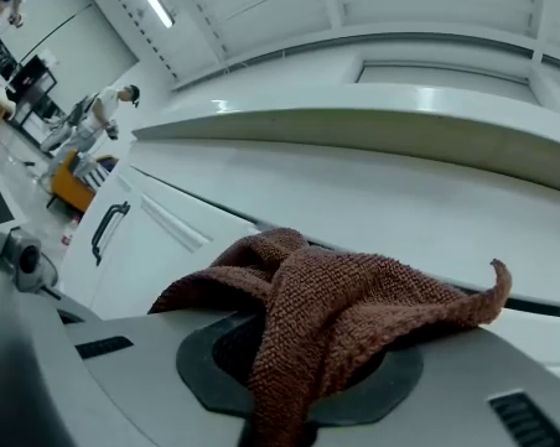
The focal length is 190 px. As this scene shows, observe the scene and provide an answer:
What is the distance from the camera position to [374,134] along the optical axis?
0.128 metres

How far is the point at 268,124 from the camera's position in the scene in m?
0.181

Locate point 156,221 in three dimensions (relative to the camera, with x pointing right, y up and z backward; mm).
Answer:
(-169, 0, -237)

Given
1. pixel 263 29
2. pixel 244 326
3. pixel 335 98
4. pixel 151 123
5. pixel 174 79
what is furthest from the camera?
pixel 174 79

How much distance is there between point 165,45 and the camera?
2209 mm

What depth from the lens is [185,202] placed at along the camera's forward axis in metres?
0.222

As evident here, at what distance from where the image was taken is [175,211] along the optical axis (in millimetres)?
222

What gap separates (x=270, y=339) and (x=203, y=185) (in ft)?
0.643

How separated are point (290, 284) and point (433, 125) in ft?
0.452

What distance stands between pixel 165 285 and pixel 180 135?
276 mm

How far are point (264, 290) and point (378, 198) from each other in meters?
0.101

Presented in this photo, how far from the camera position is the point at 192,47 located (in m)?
2.109

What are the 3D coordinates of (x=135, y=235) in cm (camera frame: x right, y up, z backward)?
(-21.3, -2.4, -24.8)

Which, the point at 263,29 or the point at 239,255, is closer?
the point at 239,255

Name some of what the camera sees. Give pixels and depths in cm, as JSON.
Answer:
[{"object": "cloth", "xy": [325, 307], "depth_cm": 7.3}]

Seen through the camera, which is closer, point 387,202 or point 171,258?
point 387,202

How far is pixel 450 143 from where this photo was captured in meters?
0.095

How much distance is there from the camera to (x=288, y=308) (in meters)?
0.075
